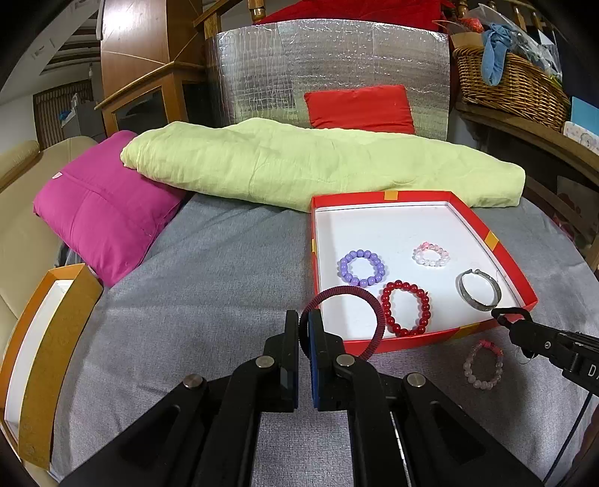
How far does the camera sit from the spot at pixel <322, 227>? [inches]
About 13.6 in.
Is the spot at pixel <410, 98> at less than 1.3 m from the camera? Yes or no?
Yes.
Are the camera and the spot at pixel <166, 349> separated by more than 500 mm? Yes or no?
No.
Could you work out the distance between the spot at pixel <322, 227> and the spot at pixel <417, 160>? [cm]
About 25.9 cm.
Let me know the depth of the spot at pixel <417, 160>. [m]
About 0.392 m.
